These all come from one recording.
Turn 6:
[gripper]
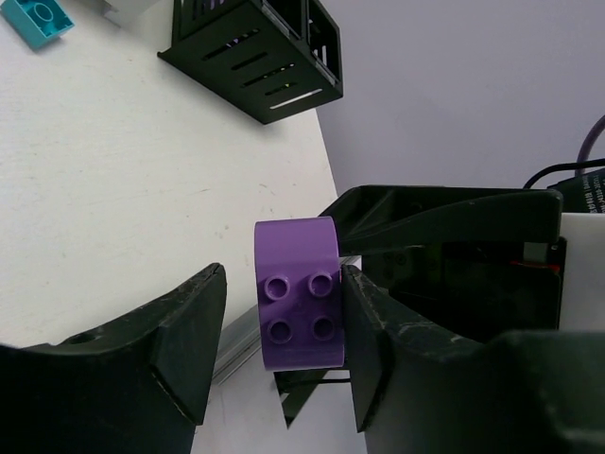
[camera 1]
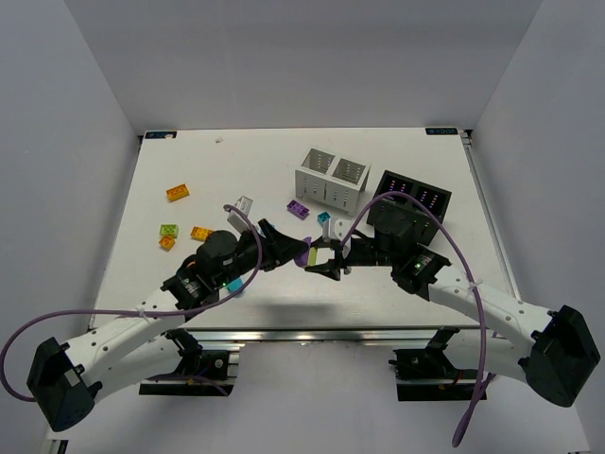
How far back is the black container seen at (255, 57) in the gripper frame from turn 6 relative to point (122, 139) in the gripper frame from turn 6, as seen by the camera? roughly 56 mm
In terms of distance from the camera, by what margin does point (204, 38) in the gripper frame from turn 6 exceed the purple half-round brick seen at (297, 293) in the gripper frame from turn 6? roughly 230 mm
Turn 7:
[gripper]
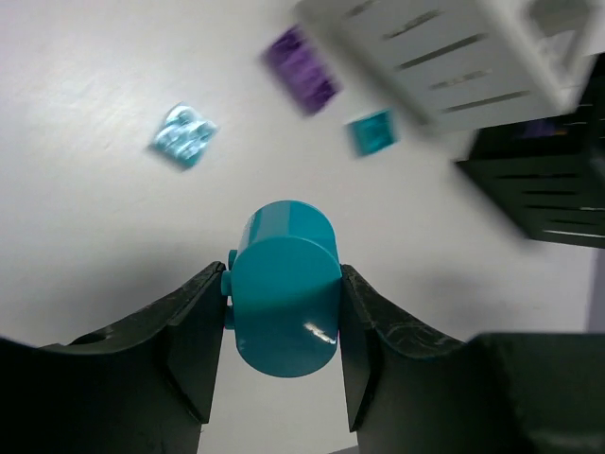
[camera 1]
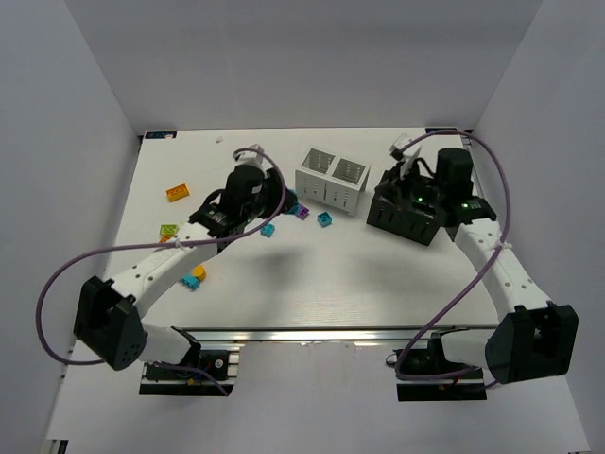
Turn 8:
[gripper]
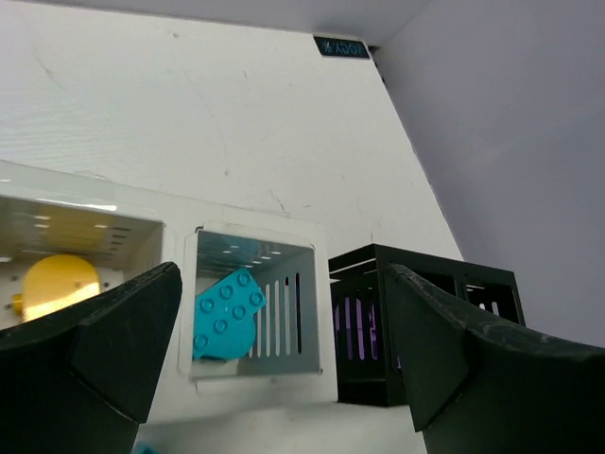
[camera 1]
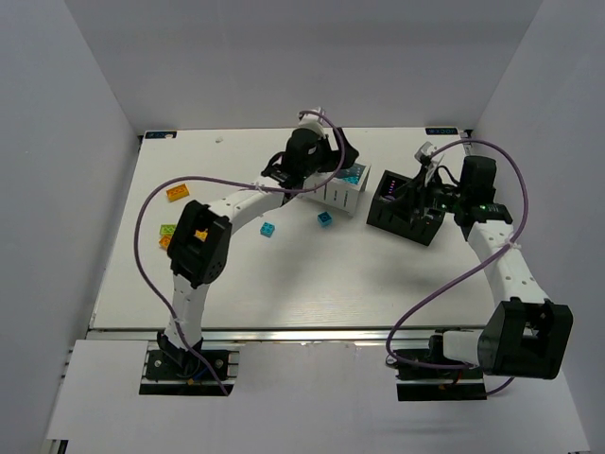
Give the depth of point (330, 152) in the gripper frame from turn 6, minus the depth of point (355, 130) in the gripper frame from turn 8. 263 mm
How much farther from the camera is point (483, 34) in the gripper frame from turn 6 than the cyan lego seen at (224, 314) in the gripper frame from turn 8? 357 mm
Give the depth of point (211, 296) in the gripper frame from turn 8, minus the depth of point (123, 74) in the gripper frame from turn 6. -116 mm
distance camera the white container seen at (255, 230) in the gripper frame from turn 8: roughly 212 mm
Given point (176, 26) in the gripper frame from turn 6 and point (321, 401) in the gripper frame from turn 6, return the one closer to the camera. point (176, 26) in the gripper frame from turn 6
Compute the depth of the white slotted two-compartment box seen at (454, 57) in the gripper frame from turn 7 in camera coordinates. roughly 276 mm
